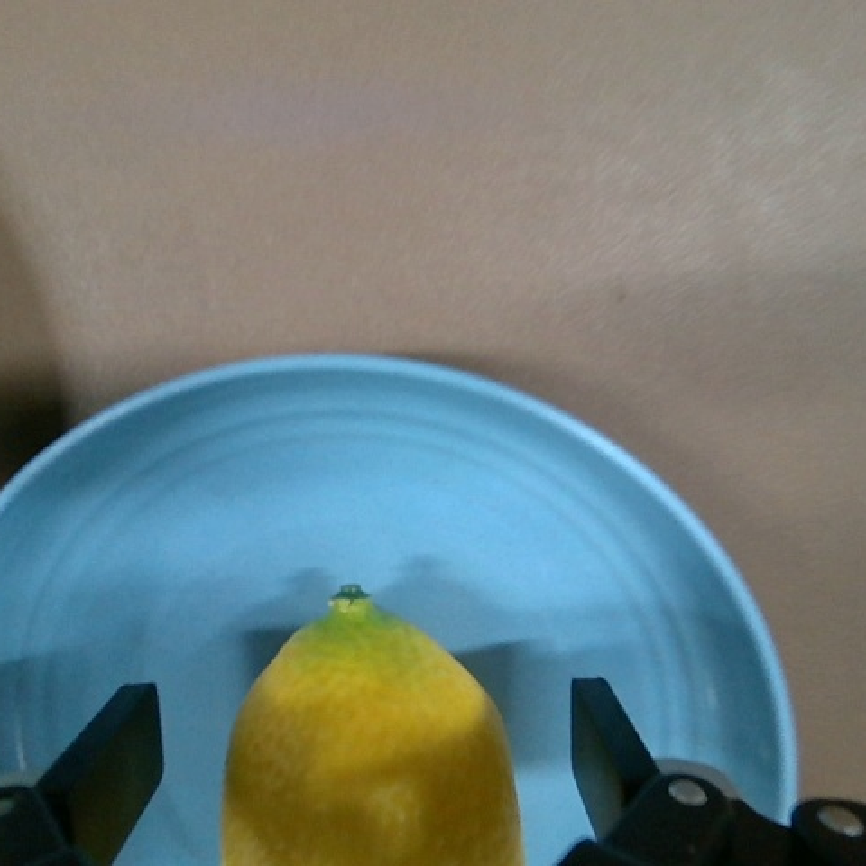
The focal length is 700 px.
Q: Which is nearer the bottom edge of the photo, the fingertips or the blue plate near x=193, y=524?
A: The fingertips.
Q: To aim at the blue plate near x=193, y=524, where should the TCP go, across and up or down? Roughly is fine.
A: 4 cm left, 4 cm up.
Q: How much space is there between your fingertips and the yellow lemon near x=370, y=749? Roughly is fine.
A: 4 cm.
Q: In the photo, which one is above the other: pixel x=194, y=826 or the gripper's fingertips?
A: The gripper's fingertips.
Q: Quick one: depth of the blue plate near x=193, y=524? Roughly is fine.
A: 16 cm.
